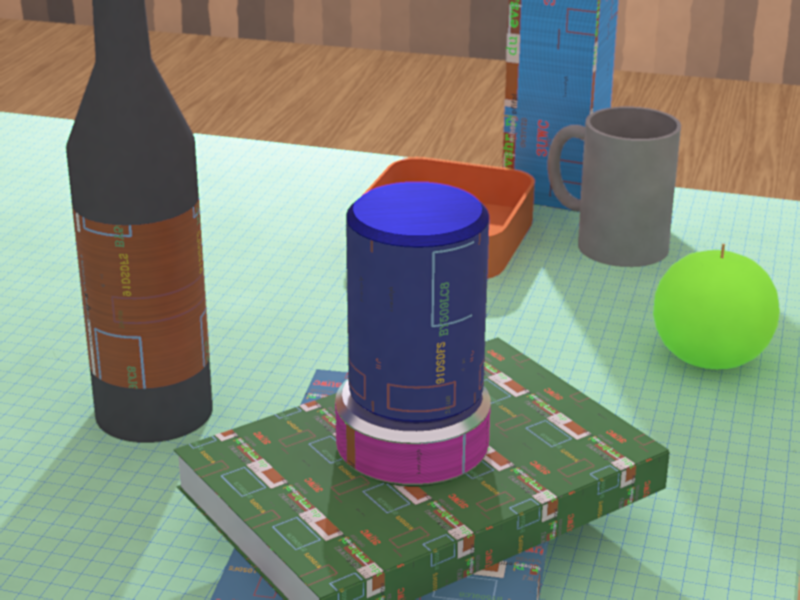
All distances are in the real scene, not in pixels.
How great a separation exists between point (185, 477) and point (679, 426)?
1.056 ft

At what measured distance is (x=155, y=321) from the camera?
0.888 meters

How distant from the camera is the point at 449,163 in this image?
4.065ft

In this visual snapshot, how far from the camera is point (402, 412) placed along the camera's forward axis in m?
0.774

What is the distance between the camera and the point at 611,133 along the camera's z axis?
1.166 meters

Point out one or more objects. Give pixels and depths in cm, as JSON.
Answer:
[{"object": "mug", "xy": [622, 184], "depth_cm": 111.5}]

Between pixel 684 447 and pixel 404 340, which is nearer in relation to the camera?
pixel 404 340

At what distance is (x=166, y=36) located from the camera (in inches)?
143.45

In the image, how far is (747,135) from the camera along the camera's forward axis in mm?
3069

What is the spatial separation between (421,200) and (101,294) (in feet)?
0.744

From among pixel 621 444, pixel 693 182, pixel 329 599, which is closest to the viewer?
pixel 329 599

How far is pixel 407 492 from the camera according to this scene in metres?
0.787

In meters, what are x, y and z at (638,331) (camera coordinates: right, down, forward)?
(0.170, 0.022, 1.056)

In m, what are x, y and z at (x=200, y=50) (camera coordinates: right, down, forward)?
(-0.478, -0.598, 3.549)

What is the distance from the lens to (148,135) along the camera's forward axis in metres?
0.842

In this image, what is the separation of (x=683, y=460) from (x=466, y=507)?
19.5 cm

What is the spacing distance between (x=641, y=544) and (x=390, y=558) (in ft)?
0.567

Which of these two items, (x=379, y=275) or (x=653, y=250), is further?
(x=653, y=250)
